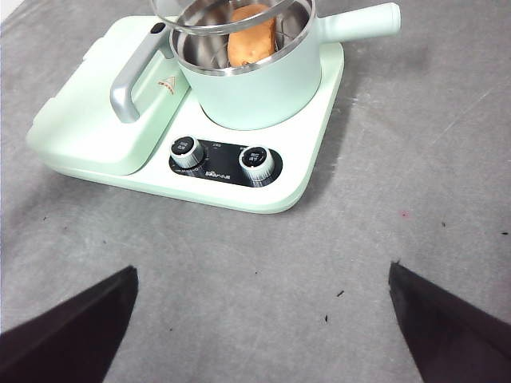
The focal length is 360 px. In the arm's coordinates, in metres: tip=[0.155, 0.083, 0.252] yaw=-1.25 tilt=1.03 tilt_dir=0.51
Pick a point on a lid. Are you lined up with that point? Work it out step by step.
Lid: pixel (77, 132)
Going straight down, the gripper lands: below the image
Offset right in the image ≈ -0.263 m
Offset up in the image ≈ 0.256 m
Image right, in the arm's axes = (cos(yaw), sin(yaw)) = (cos(-1.25), sin(-1.25)) = (0.315, -0.949)
Image up, in the arm's axes = (-sin(yaw), cos(yaw)) = (0.949, 0.315)
Move = offset right × image right + offset up × image up = -0.263 × (0.315, -0.949) + 0.256 × (0.949, 0.315) = (0.160, 0.330) m
New position = tip + move = (0.155, 0.083) + (0.160, 0.330) = (0.315, 0.413) m
Distance to move = √(0.160² + 0.330²) = 0.367 m
Lined up (within 0.02 m)? 0.367 ≥ 0.02, so no
